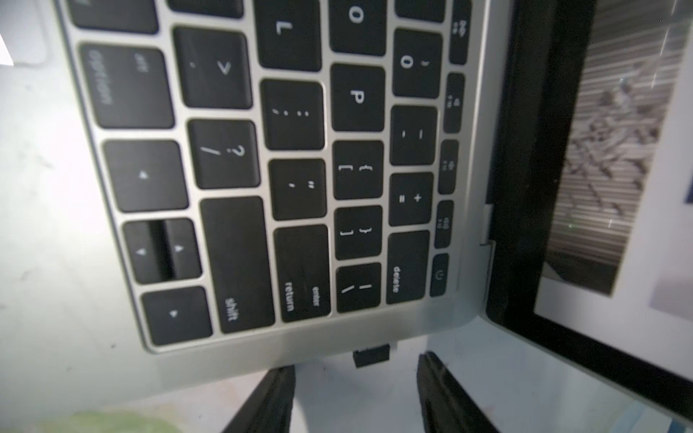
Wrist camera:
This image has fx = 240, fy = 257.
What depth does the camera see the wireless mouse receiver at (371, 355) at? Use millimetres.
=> 98
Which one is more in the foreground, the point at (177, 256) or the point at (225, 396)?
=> point at (177, 256)
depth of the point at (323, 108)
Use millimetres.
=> 68
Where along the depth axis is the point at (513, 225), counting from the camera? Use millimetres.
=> 87
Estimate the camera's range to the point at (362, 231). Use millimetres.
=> 79
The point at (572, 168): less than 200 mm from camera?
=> Yes.
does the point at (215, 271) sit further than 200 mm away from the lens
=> No.
